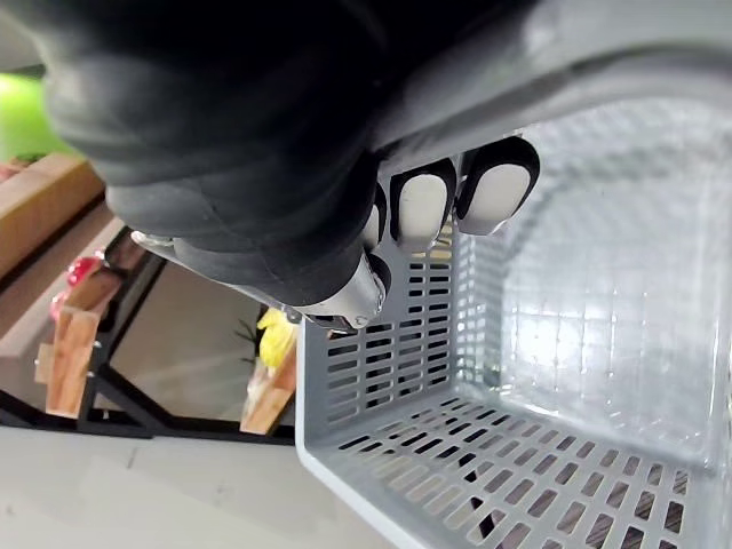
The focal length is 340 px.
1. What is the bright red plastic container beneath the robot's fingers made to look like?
The plastic container beneath the fingers is grey, not red.
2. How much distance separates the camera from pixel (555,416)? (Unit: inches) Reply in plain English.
The distance from the camera to pixel (555,416) is 11.4 inches.
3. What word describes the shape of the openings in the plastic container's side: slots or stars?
Slots
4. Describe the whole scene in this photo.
A black robotic hand with pale fingertips reaches over the edge of a grey plastic container with slotted sides. To the left is a black-framed rack with wooden parts, holding some red and yellow items. A plain pale surface fills the lower left.
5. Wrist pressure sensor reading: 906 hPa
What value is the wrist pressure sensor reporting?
906 hPa
